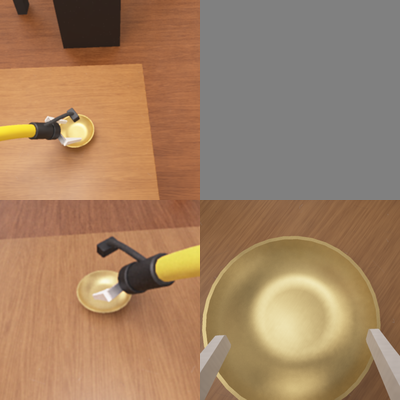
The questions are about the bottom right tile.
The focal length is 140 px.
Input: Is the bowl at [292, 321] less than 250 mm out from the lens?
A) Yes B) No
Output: A) Yes
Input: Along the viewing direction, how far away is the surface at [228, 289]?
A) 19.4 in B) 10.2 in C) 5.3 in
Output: C) 5.3 in
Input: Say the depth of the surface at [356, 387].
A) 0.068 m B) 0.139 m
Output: B) 0.139 m
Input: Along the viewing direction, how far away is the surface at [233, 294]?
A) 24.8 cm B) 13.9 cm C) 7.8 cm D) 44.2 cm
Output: B) 13.9 cm
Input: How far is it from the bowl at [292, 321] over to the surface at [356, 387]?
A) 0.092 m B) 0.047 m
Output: A) 0.092 m
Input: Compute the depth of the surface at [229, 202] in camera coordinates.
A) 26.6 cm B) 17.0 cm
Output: B) 17.0 cm
